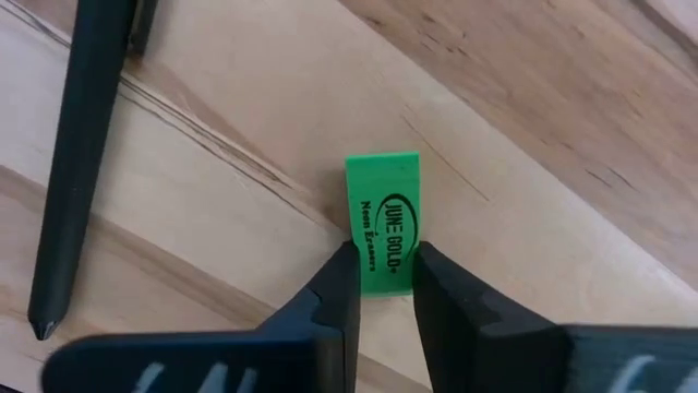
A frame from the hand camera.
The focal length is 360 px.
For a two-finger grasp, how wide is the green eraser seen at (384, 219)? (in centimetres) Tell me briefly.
I'd estimate 1.8 cm.
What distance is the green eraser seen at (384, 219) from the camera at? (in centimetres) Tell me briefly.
About 9.2 cm.
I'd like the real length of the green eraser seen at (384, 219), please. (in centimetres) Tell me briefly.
I'd say 4.0 cm.
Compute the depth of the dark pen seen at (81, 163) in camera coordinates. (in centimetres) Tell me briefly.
9.1 cm from the camera.
